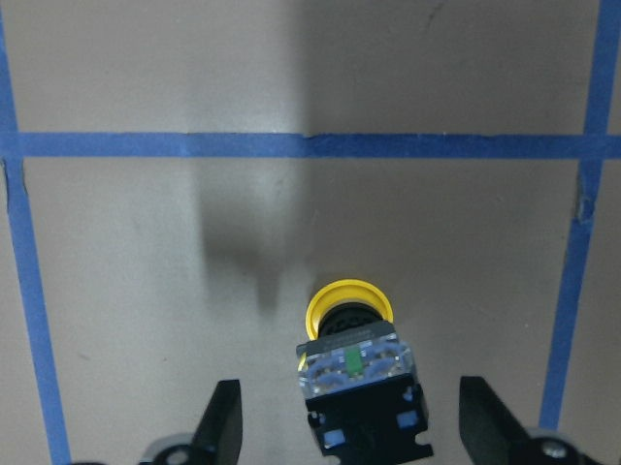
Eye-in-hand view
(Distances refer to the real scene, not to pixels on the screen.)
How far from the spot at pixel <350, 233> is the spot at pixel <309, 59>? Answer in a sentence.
The Euclidean distance from the spot at pixel <309, 59> to the spot at pixel <350, 233> measures 7.4cm.
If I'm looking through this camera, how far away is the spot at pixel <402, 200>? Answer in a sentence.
The spot at pixel <402, 200> has a depth from the camera of 19.3cm.
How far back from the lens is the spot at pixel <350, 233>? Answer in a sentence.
Looking through the camera, the spot at pixel <350, 233> is about 19.6cm away.
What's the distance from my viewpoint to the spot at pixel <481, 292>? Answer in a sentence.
Along the camera's viewing axis, the spot at pixel <481, 292> is 20.4cm out.
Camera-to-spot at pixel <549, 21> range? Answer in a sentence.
Relative to the camera, the spot at pixel <549, 21> sits at a depth of 17.5cm.
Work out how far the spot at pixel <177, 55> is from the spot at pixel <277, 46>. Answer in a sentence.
The distance of the spot at pixel <177, 55> from the spot at pixel <277, 46> is about 3.9cm.
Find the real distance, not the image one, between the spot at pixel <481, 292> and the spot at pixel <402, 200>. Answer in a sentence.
The 3D distance between the spot at pixel <481, 292> and the spot at pixel <402, 200> comes to 5.7cm.
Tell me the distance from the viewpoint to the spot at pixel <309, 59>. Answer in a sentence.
From where the picture was taken, the spot at pixel <309, 59> is about 17.8cm away.
